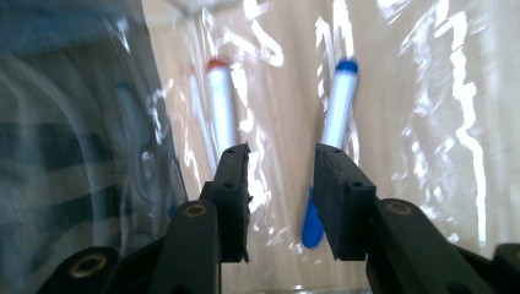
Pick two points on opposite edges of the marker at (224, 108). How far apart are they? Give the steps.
Actual size ≈ 1.6 cm
Edges: (211, 110), (232, 107)
Size in the image = √((232 - 211)² + (110 - 107)²) = 21 px
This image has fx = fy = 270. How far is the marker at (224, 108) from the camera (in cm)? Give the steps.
Depth = focal length × actual size / size in the image = 270 × 1.6 / 21 = 20.6 cm
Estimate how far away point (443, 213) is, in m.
0.188
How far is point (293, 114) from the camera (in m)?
0.199
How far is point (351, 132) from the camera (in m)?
0.193
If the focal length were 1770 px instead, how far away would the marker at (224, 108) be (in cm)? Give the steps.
Depth = focal length × actual size / size in the image = 1770 × 1.6 / 21 = 134.9 cm
